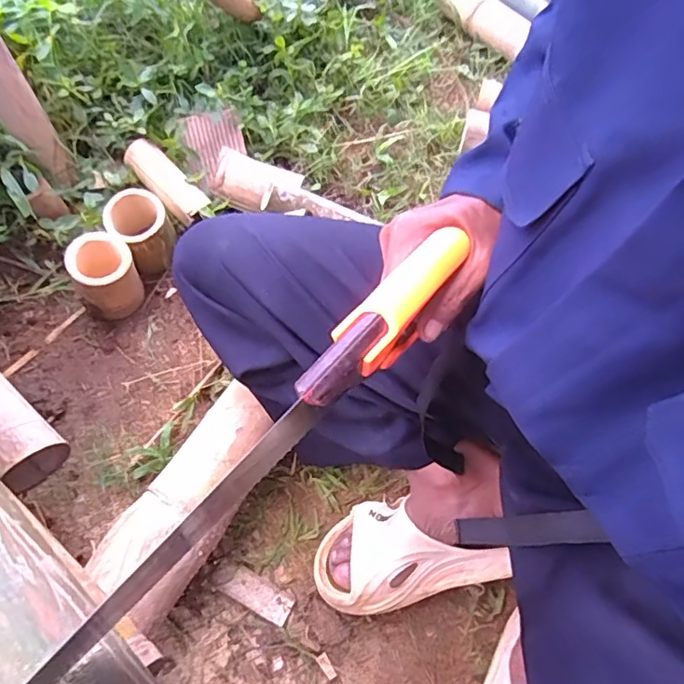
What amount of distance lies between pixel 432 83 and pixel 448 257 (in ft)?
2.528

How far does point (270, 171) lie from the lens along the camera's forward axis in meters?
0.833

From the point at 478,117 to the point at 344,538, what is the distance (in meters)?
0.666

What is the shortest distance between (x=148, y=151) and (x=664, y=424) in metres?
0.780

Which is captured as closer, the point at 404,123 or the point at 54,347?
the point at 54,347

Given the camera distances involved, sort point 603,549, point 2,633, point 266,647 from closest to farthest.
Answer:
point 2,633, point 603,549, point 266,647

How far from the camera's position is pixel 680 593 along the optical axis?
0.279 m

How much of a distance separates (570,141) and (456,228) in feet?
0.331

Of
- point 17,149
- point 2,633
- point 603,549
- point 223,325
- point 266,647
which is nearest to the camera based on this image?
point 2,633

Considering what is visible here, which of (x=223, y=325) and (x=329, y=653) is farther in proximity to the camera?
(x=329, y=653)

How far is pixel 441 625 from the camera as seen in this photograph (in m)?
0.620

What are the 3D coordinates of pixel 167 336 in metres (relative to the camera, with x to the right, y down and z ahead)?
(-0.244, -0.007, 0.766)

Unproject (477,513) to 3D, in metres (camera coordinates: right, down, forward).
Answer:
(0.136, 0.172, 0.552)

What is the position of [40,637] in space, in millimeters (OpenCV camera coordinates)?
(-181, 178, 330)

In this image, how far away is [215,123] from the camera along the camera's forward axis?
852 mm

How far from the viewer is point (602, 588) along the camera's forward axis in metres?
0.376

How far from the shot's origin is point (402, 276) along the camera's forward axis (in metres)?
0.342

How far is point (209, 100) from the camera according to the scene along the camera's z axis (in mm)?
859

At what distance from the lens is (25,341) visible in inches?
29.55

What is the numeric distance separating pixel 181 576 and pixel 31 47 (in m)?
0.707

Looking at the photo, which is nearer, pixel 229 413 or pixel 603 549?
pixel 603 549

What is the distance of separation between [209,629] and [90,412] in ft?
1.015

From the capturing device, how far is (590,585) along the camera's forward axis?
1.264 feet
